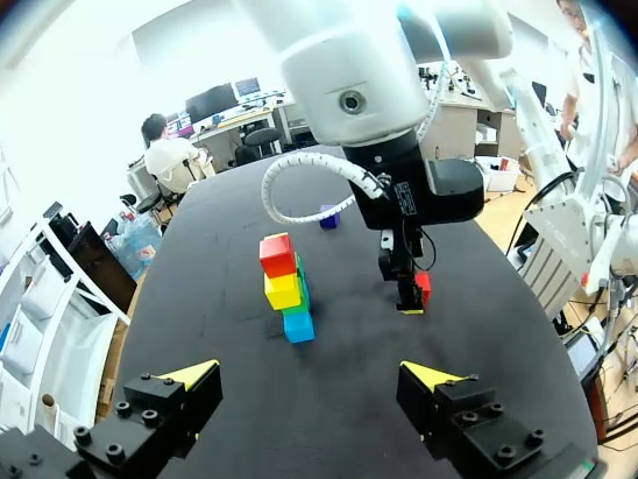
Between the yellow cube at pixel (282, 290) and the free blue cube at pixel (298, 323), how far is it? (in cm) Roughly 5.5 cm
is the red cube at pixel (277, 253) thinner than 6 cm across Yes
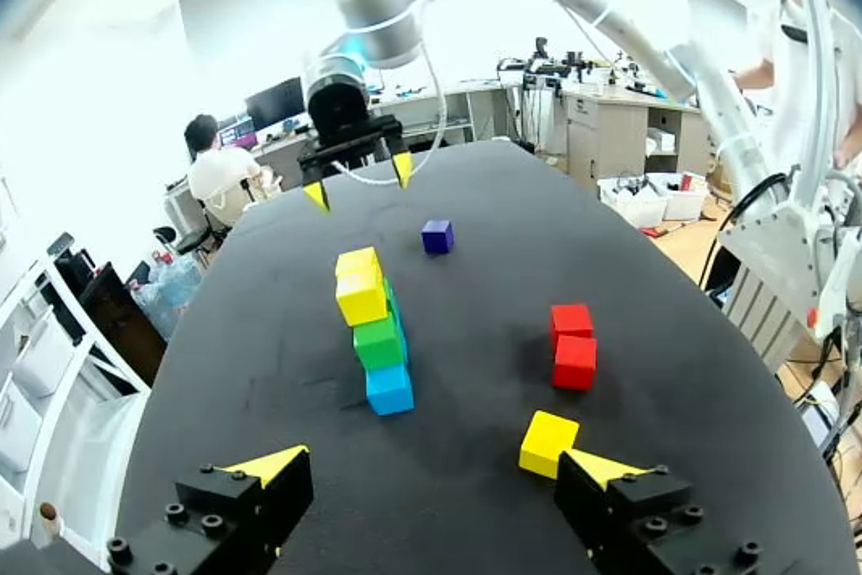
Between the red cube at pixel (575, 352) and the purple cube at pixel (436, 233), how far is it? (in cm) Roughly 22.9 cm
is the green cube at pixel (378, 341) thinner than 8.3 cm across Yes
